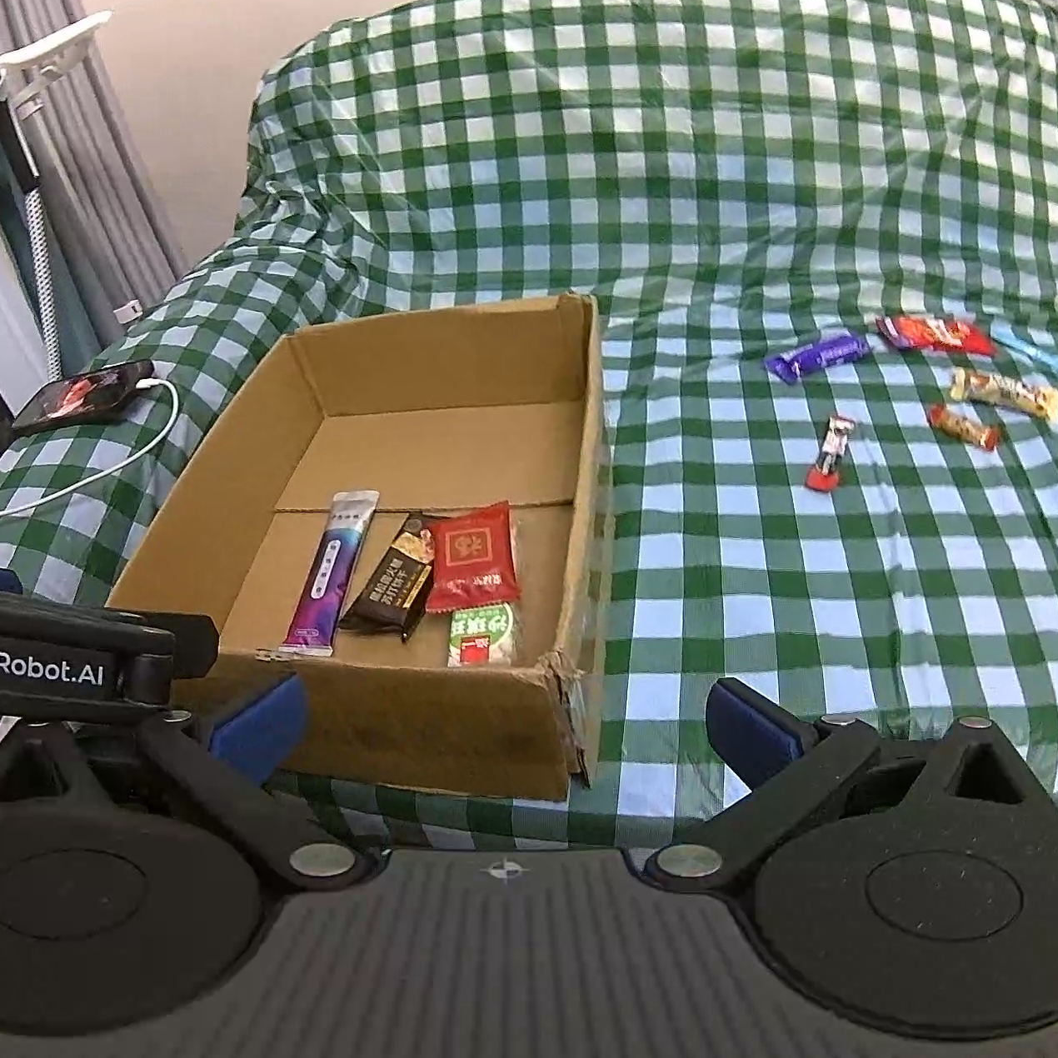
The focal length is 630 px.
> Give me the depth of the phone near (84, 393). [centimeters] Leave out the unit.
46.9
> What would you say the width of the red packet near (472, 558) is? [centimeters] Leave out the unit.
5.0
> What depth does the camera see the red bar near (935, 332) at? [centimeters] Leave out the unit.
54.9
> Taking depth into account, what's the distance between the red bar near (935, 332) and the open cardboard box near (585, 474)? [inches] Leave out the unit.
20.6
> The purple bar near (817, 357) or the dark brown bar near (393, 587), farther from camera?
purple bar
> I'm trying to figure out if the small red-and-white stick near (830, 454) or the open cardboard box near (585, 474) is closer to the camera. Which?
open cardboard box
